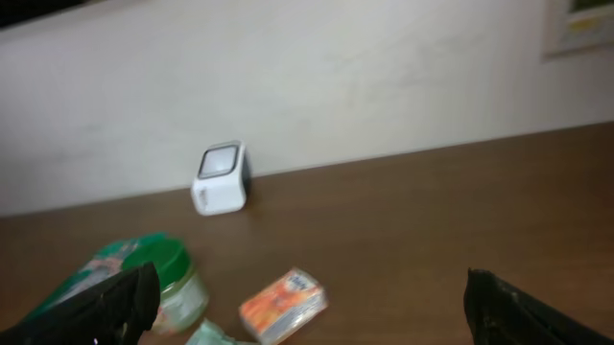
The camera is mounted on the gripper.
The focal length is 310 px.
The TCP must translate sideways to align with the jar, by 125 mm to the left.
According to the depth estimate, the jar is 322 mm from the camera.
